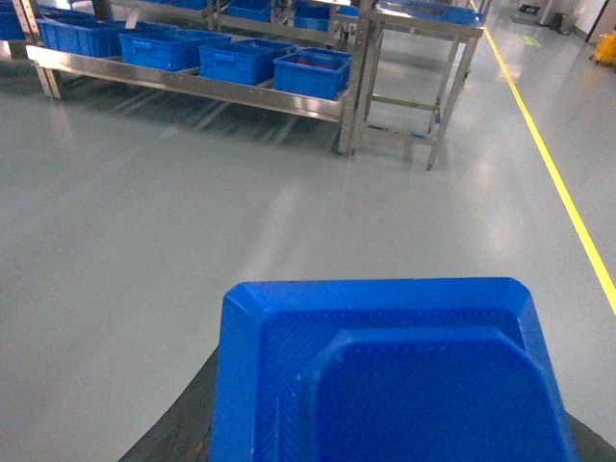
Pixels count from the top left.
Input: Say how far the bottom shelf at (192, 86) is from the spot at pixel (330, 319). [meters]
Output: 2.34 metres
Input: Say how far the spot at pixel (125, 43) is from the spot at pixel (57, 31). [meters]
Output: 0.41 metres
Input: Say how far the spot at pixel (60, 44) is from the spot at pixel (174, 73). [meters]
Output: 0.70 metres
Input: Say how far the spot at pixel (178, 439) is from the spot at pixel (244, 369). [meters]
Output: 0.02 metres
Input: Is the bottom shelf at (192, 86) at less than 0.9 metres from the camera? (Y/N)
Output: N
Input: From where this photo was taken, how far away is the spot at pixel (57, 31)? [meters]
Output: 2.13 metres
Input: How far back from the lens is the spot at pixel (330, 319)? [meters]
Output: 0.07 metres
